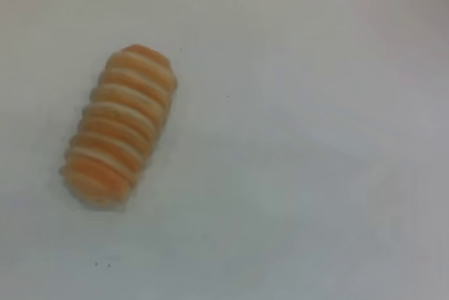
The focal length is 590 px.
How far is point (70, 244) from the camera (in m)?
0.452
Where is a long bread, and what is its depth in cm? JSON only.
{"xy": [121, 124], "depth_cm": 45.4}
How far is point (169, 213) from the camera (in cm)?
46.8
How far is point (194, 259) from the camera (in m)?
0.452
